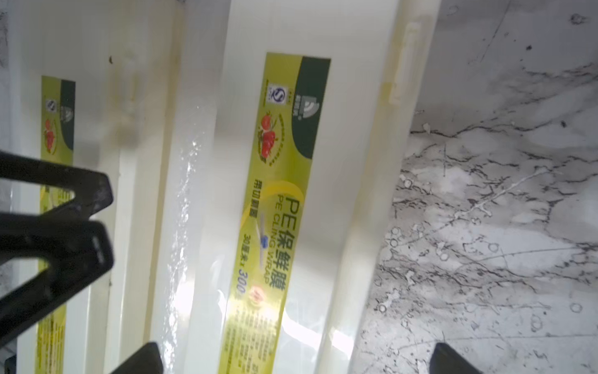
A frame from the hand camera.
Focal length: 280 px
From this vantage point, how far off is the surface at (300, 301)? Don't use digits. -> Thirteen centimetres.
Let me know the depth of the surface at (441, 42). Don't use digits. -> Nineteen centimetres.
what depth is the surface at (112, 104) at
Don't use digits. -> Seventeen centimetres.
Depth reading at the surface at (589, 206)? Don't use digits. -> Sixteen centimetres.
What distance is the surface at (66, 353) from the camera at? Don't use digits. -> Nineteen centimetres.
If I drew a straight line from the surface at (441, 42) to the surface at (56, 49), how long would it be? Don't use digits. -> Twenty-four centimetres.
